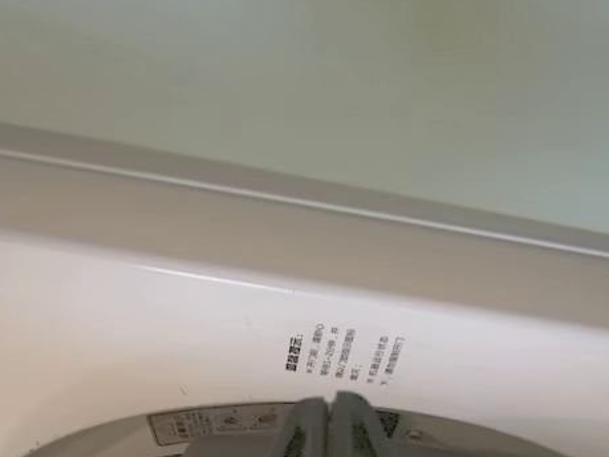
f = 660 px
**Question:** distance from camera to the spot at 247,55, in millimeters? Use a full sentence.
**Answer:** The depth of the spot at 247,55 is 208 millimeters.

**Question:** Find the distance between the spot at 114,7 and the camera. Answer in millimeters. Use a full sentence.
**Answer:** The spot at 114,7 sits 200 millimeters from the camera.

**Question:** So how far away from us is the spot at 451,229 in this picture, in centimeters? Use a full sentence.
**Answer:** From where the picture was taken, the spot at 451,229 is about 24 centimeters away.

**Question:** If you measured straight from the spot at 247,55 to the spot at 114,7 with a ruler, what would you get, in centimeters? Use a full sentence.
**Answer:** Measured in 3D, the distance from the spot at 247,55 to the spot at 114,7 is 4 centimeters.

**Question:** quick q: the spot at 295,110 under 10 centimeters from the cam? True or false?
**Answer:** False

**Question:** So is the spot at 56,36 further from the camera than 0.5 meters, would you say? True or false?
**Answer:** False

